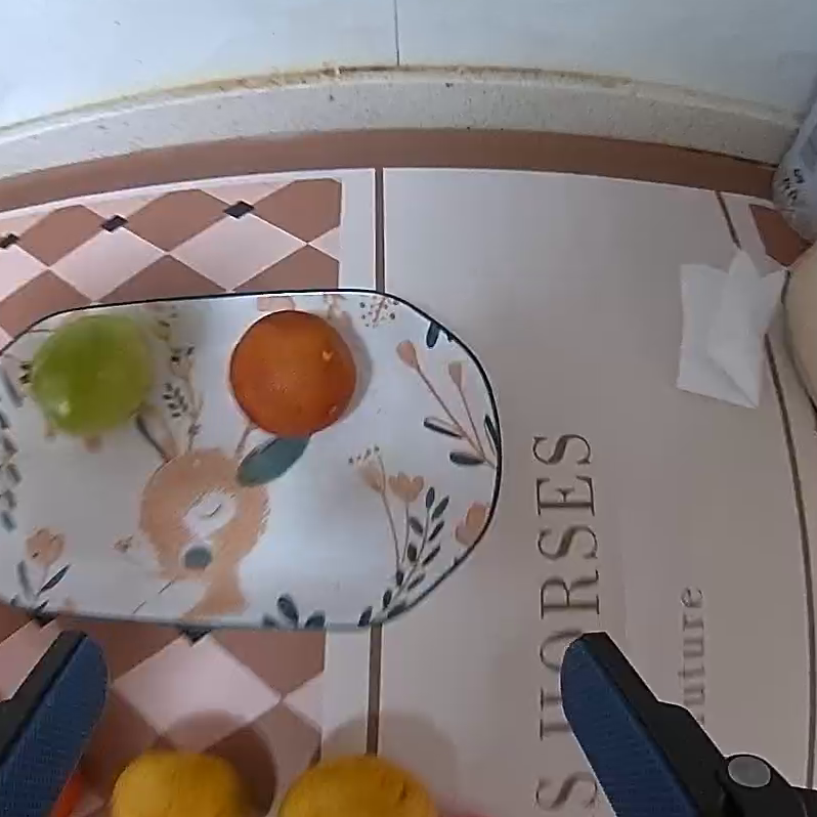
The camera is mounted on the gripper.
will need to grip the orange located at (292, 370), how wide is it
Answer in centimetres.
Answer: roughly 5.1 centimetres
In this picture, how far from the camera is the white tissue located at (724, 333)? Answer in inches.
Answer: The white tissue located at (724, 333) sits about 10.9 inches away.
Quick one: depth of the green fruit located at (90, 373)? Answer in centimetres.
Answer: Roughly 26.6 centimetres from the viewpoint.
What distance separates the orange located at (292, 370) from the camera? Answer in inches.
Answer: It's roughly 9.9 inches from the lens.
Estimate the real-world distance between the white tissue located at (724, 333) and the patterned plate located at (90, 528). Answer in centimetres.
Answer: Just about 33.3 centimetres.
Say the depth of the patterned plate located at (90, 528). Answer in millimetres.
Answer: Roughly 290 millimetres from the viewpoint.
